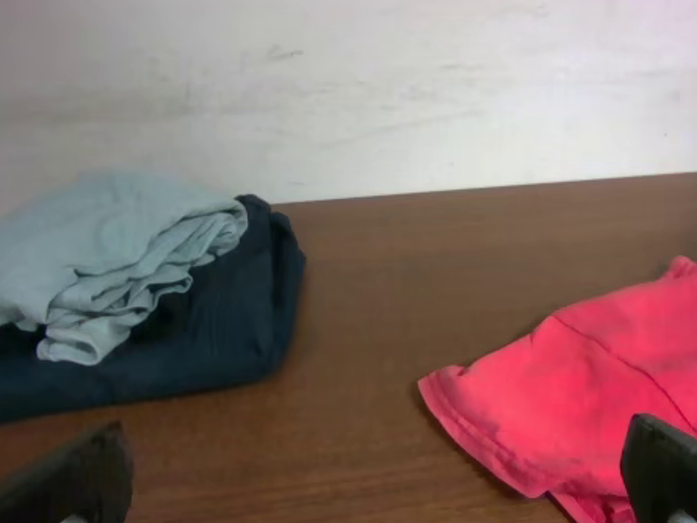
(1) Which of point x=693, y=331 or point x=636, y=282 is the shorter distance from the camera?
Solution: point x=693, y=331
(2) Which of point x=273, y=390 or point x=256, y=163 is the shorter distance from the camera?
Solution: point x=273, y=390
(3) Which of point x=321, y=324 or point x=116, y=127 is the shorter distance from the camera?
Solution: point x=321, y=324
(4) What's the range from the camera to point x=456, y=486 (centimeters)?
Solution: 27.2 centimetres
